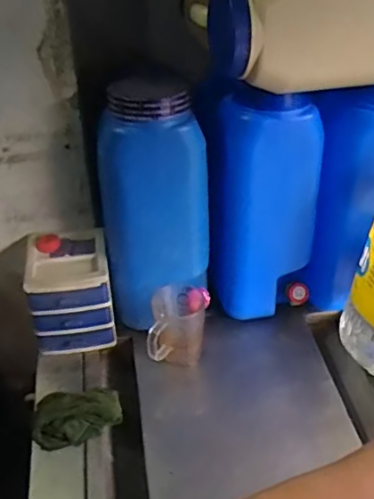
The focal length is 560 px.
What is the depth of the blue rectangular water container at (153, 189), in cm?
93.2
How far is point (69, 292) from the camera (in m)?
0.93
